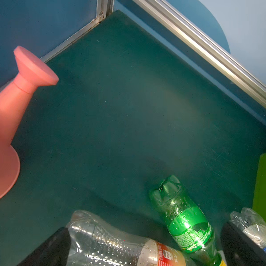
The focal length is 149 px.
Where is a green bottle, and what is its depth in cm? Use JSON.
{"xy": [184, 221], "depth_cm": 22.2}
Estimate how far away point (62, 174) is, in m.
0.232
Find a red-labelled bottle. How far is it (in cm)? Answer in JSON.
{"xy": [117, 244], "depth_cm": 19.8}
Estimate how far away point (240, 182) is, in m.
0.359
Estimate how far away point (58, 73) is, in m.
0.285
